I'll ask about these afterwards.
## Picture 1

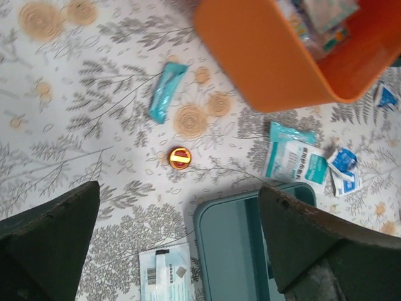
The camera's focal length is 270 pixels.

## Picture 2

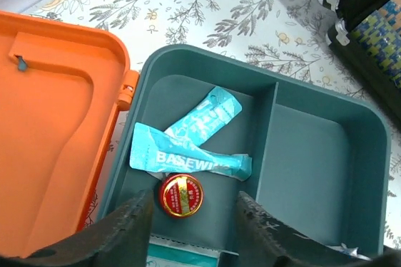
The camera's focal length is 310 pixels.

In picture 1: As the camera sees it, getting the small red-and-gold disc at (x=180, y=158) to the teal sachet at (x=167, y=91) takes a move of 1.4 centimetres left, 7.3 centimetres up and 0.6 centimetres back.
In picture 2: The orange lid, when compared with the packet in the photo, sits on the left.
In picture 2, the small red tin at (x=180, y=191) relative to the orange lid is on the right.
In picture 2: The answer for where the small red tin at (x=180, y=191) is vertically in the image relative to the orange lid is down.
